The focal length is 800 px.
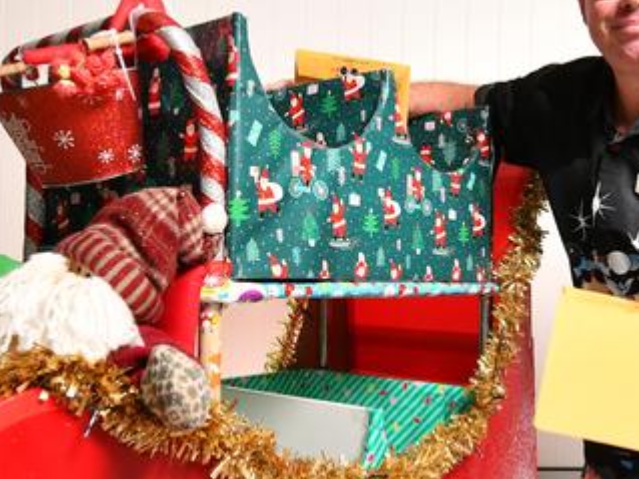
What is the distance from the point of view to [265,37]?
1930 mm

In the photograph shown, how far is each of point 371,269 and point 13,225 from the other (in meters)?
1.29

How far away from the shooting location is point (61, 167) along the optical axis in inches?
33.2

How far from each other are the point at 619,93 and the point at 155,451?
0.79 metres

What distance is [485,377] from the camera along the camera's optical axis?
1.07 m

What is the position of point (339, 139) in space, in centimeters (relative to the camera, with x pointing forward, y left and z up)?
(102, -3, 12)

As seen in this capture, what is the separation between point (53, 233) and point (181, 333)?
12.5 inches

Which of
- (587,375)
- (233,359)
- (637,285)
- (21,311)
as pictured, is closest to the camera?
(21,311)

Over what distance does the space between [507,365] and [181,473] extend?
59 centimetres

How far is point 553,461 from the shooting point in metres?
1.87

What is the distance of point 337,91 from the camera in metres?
1.02

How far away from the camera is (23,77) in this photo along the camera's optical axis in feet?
2.68

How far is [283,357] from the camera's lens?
141cm

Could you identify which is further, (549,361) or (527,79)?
(527,79)

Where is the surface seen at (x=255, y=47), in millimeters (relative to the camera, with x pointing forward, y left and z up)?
(1929, 146, 441)

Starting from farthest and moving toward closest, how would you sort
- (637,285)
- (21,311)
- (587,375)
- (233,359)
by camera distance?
1. (233,359)
2. (637,285)
3. (587,375)
4. (21,311)

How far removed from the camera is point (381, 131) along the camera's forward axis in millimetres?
967

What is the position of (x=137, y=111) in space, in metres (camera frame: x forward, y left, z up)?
(0.83, 0.18, 0.13)

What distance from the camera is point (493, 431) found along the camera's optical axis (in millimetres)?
1089

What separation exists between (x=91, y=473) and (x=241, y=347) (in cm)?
119

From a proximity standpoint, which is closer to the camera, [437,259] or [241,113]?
[241,113]

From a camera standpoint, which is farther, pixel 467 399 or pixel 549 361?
pixel 467 399

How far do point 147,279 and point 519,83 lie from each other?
73 centimetres
